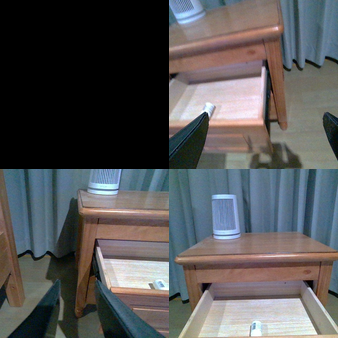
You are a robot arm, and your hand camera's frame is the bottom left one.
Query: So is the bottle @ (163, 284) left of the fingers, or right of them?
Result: I'm going with right.
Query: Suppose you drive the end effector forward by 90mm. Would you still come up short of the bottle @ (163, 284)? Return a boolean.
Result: true
